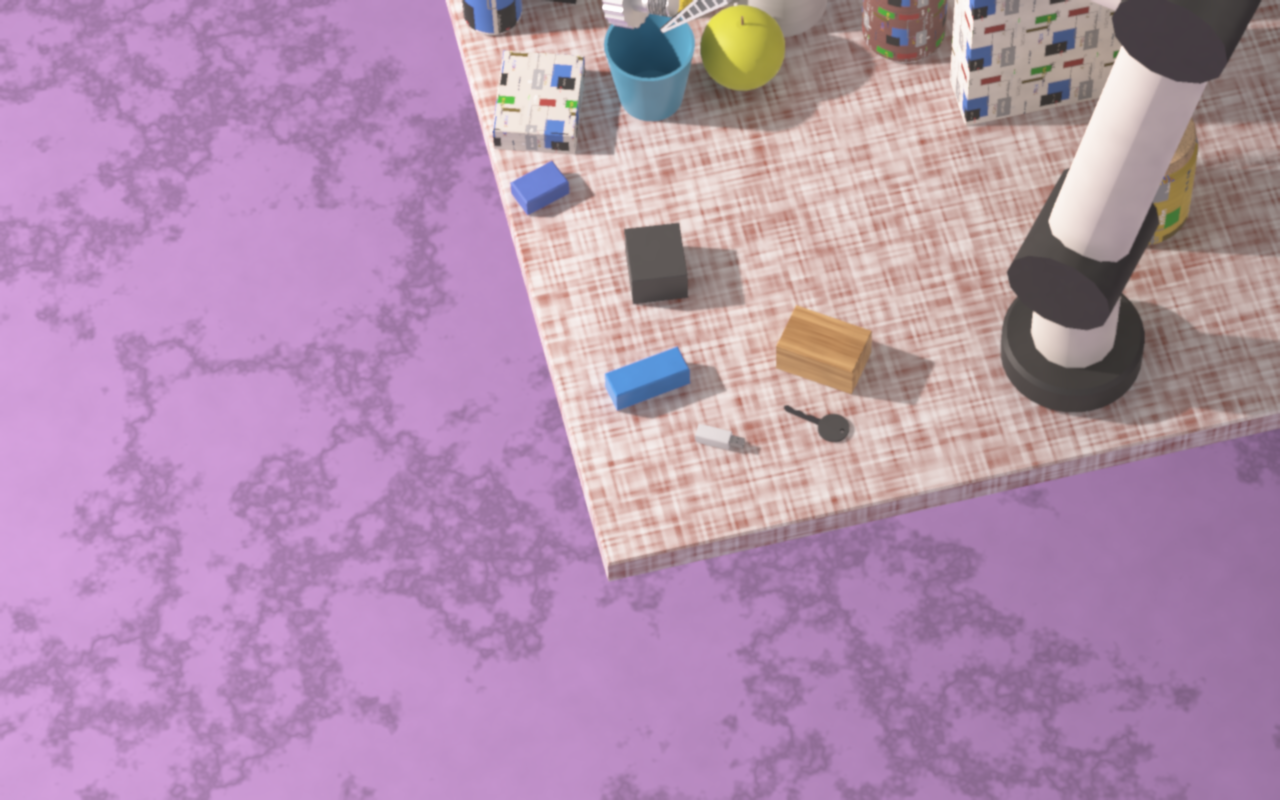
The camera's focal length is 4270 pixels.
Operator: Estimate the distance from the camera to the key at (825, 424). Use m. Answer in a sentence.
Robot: The camera's distance to the key at (825, 424) comes out to 3.58 meters.
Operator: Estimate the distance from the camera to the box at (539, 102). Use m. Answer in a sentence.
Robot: The camera's distance to the box at (539, 102) comes out to 3.73 meters.
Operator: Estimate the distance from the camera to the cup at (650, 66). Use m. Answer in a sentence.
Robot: The camera's distance to the cup at (650, 66) comes out to 3.77 meters.
